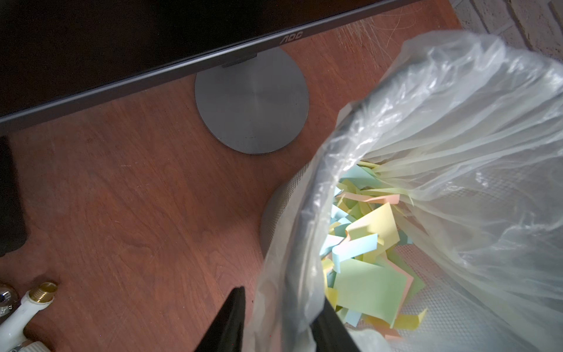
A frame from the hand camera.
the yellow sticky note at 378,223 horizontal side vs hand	right
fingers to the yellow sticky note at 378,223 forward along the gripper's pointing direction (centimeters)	12
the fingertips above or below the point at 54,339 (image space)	above
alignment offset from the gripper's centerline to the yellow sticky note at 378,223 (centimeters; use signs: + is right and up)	(11, -6)
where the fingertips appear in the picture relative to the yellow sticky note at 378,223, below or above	below
